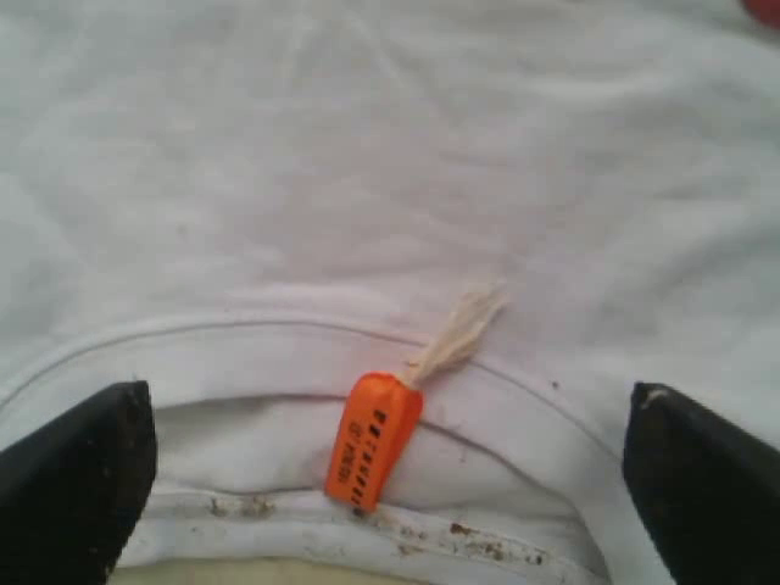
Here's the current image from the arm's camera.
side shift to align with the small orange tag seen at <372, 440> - left: 0.005 meters
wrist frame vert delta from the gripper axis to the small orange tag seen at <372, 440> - down: 0.016 meters
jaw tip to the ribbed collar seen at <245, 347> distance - 0.050 meters
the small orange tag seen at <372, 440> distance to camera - 0.141 meters
